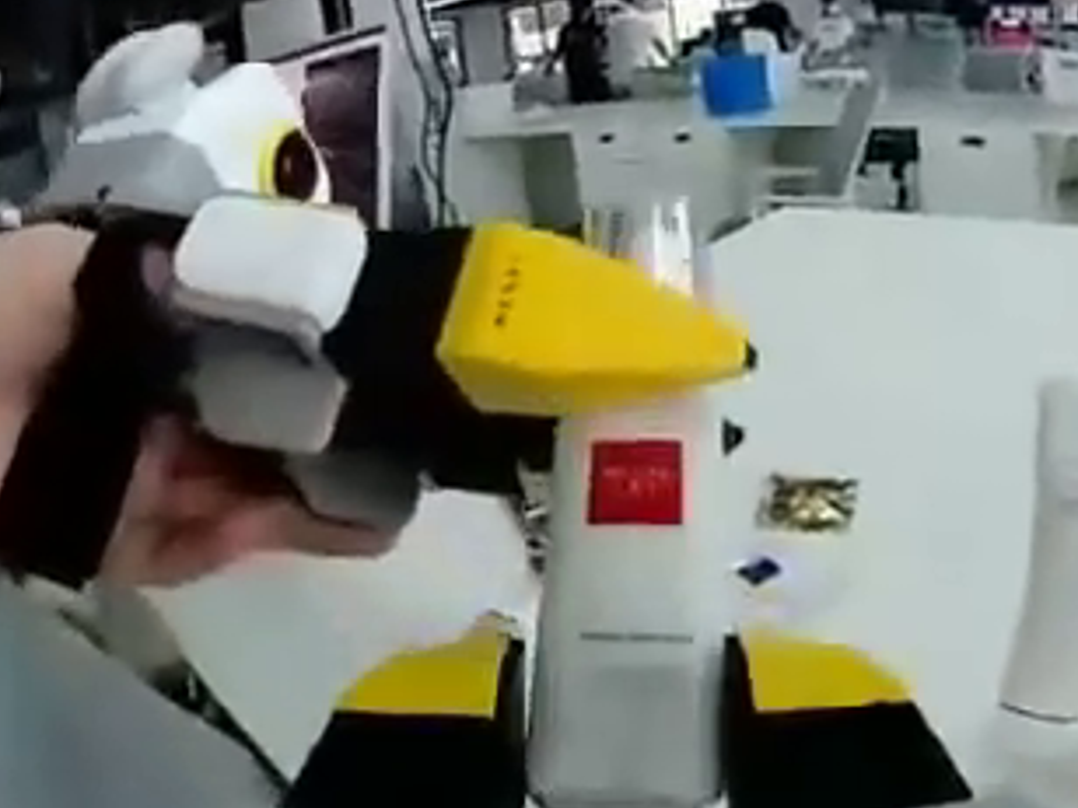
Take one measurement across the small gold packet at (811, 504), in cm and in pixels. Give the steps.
Real size ≈ 6.6 cm
Opposite edges: (761, 501), (856, 507)
Size in pixels = √((856 − 761)² + (507 − 501)²) = 95 px
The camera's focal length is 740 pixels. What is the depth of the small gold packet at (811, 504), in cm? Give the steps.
Distance from the camera = focal length × real size ÷ size in pixels = 740 × 6.6 ÷ 95 = 51.4 cm
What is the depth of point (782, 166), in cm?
296.8
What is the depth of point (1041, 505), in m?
0.23
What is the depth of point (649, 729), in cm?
9.0
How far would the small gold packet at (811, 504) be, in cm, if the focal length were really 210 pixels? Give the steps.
Distance from the camera = focal length × real size ÷ size in pixels = 210 × 6.6 ÷ 95 = 14.6 cm
